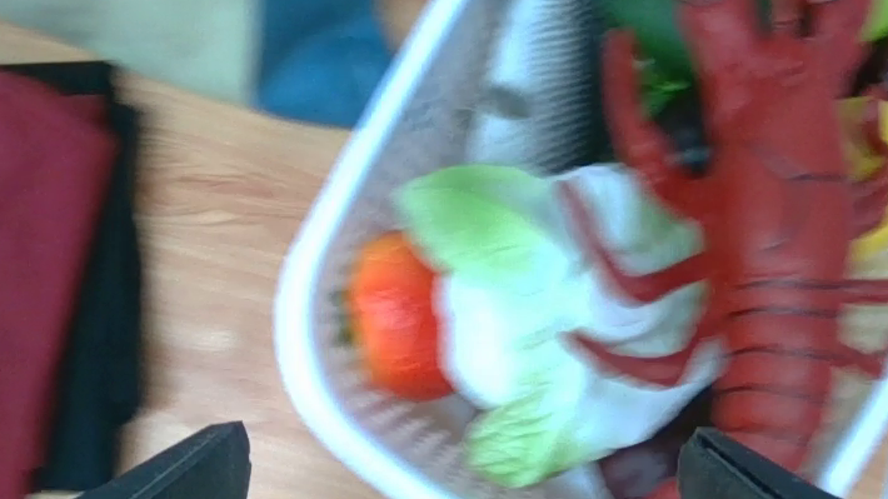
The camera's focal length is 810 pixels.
Which way to the red lobster at pixel (774, 203) from the tool tip, left or right? -> right
What is the forward (approach-axis) distance from the jaw tips to the red lobster at pixel (774, 203) (centimeters)? -> 12.9 cm
